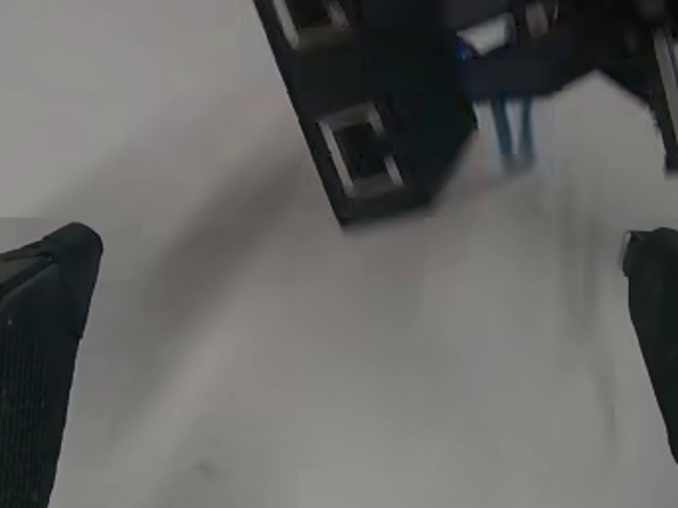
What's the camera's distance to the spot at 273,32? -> 0.144m or so.
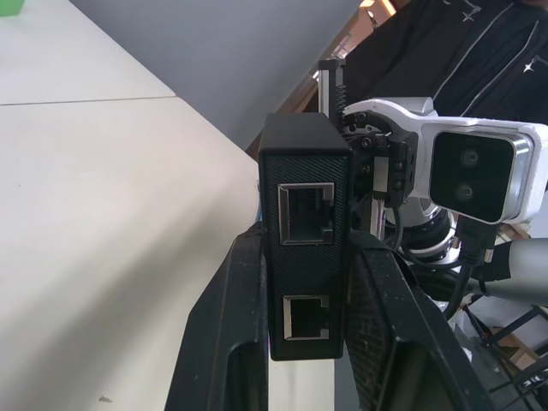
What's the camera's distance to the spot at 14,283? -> 0.194m or so.
